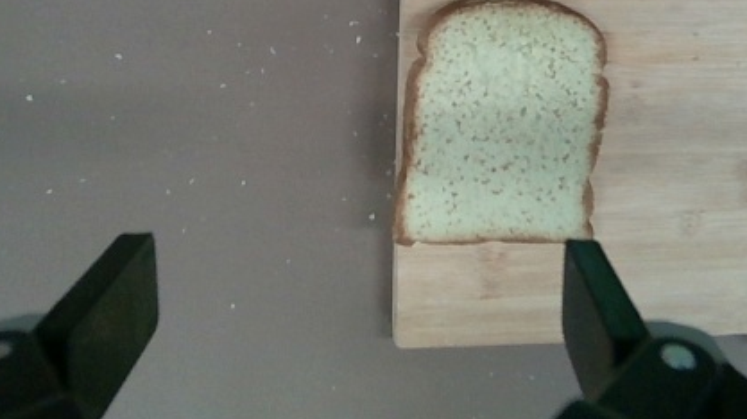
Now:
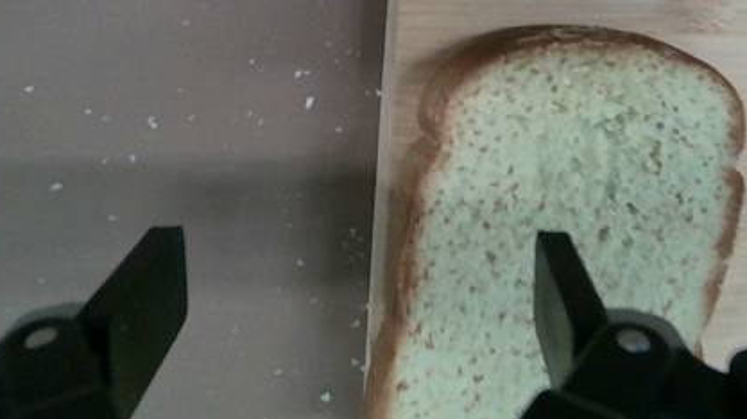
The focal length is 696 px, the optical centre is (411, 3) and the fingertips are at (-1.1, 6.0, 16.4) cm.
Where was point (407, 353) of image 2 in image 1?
[413, 177]
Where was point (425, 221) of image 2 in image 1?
[419, 101]
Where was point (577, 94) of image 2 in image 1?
[502, 31]
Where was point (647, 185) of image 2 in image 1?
[547, 83]
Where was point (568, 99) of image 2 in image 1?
[497, 34]
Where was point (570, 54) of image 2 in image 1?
[496, 9]
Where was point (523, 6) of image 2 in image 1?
out of view
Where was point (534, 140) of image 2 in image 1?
[480, 57]
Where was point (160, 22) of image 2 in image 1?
out of view
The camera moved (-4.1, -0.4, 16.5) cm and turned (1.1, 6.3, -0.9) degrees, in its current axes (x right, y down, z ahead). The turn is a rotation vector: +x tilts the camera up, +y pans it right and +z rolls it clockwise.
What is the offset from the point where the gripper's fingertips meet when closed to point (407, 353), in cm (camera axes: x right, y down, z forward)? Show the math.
Same point in image 1: (413, 177)
Lens distortion: small
Corrected for the turn = (413, 177) rotated by (-1.1, -6.3, 0.9) degrees = (333, 192)
Parallax in y = 192 − 353 = -161 px
Pixels from centre = 192 − 3 = 189 px
Depth = (focal length × move down − pixels from centre × move ahead) / parallax = (696 × (-0.4) − 189 × 16.5) / (-161) = (-278.4 − 3118.5) / (-161) = -3396.9 / (-161) = 21.1 cm
Right of the camera = (x − centre x) × depth / focal length = (407 − 411) × 21.1 / 696 = -0.1 cm
Down from the camera = (y − centre y) × depth / focal length = (353 − 3) × 21.1 / 696 = 10.6 cm
Offset = (right, down, depth) − fingertips = (-0.1, 10.6, 21.1) − (-1.1, 6.0, 16.4) = (1.0, 4.6, 4.7) cm
Would closing now pinch that exact spot? no
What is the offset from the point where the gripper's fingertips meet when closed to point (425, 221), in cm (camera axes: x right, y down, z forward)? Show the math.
Same point in image 1: (419, 101)
Lens distortion: small
Corrected for the turn = (419, 101) rotated by (-1.1, -6.3, 0.9) degrees = (340, 115)
Parallax in y = 115 − 221 = -106 px
Pixels from centre = 115 − 3 = 112 px
Depth = (focal length × move down − pixels from centre × move ahead) / parallax = (696 × (-0.4) − 112 × 16.5) / (-106) = (-278.4 − 1848) / (-106) = -2126.4 / (-106) = 20.1 cm
Right of the camera = (x − centre x) × depth / focal length = (425 − 411) × 20.1 / 696 = 0.4 cm
Down from the camera = (y − centre y) × depth / focal length = (221 − 3) × 20.1 / 696 = 6.3 cm
Offset = (right, down, depth) − fingertips = (0.4, 6.3, 20.1) − (-1.1, 6.0, 16.4) = (1.5, 0.3, 3.7) cm
Would closing now pinch that exact spot? no
